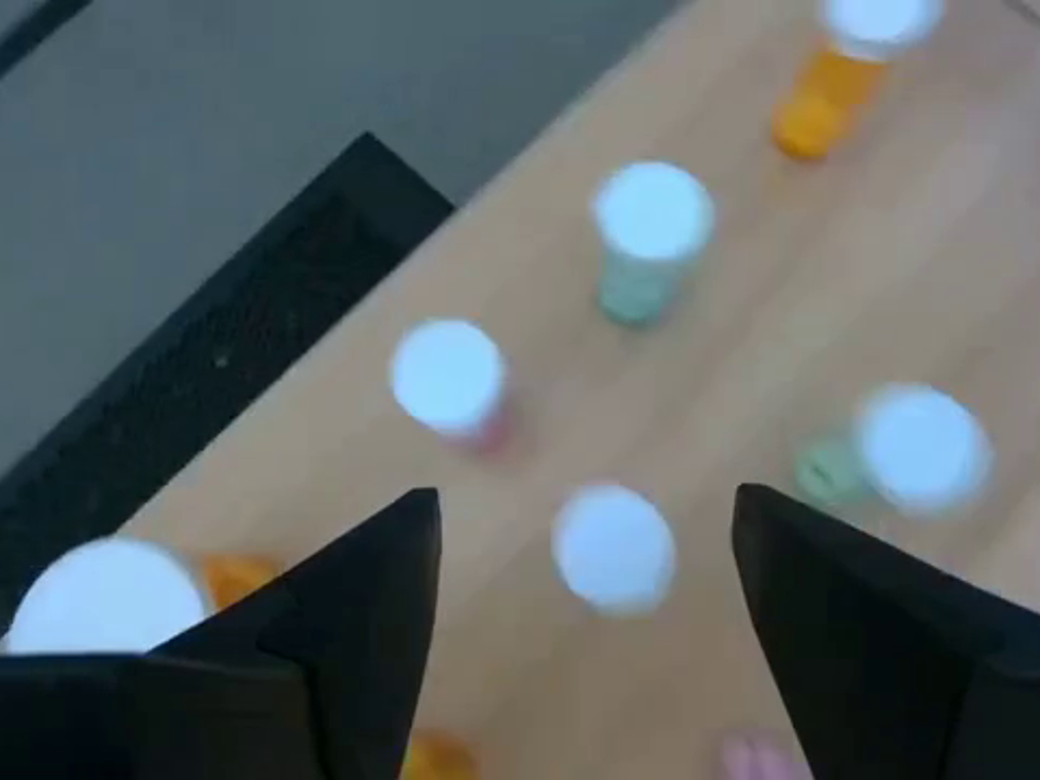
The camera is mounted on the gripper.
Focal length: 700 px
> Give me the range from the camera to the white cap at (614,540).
15.4 centimeters
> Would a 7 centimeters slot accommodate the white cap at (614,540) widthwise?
yes
